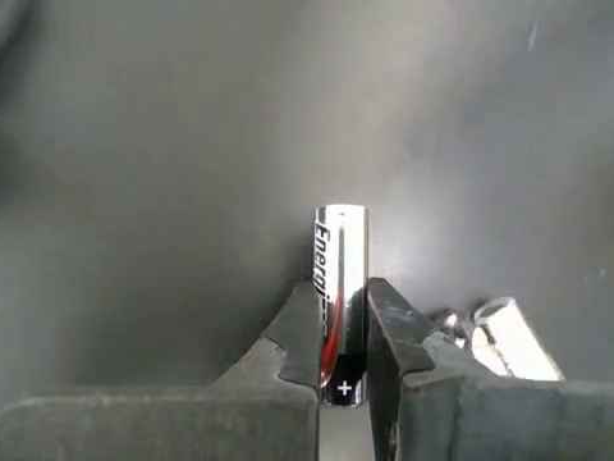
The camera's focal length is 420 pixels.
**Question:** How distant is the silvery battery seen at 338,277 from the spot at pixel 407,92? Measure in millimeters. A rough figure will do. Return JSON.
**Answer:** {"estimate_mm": 88}

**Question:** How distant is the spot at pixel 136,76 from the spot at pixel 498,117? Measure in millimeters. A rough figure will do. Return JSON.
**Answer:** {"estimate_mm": 137}

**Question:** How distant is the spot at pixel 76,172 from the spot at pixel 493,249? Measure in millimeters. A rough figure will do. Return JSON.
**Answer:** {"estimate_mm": 151}

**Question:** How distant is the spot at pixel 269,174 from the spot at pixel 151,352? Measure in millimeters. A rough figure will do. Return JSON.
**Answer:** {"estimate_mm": 72}

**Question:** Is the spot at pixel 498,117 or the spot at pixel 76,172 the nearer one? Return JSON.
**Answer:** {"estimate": "spot at pixel 76,172"}

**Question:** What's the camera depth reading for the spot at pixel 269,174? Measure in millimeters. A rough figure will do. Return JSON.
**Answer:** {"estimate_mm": 146}

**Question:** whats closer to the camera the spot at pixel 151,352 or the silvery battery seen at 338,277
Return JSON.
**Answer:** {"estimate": "silvery battery seen at 338,277"}

